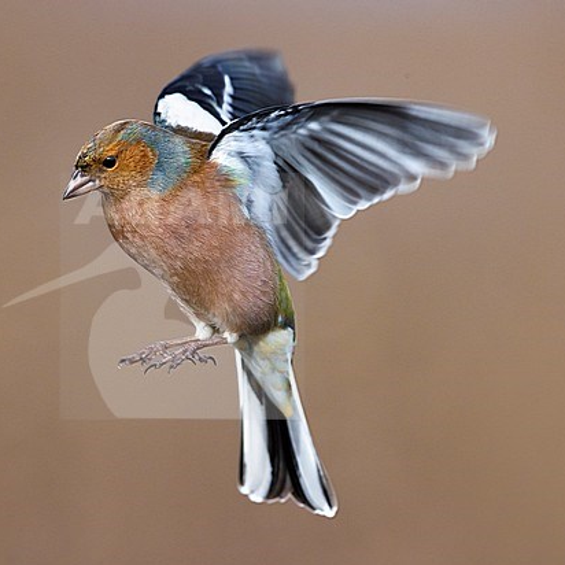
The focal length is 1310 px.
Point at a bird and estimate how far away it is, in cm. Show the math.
Pixel: (257, 226)
Edges: (240, 490), (277, 54)
Apparent span = √((277 − 240)² + (490 − 54)²) = 438 px
Physical span ≈ 15.0 cm
Depth = focal length × physical span / apparent span = 1310 × 15.0 / 438 = 44.9 cm
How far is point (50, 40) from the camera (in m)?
0.493
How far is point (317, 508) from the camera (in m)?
0.492
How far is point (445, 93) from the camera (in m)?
0.485
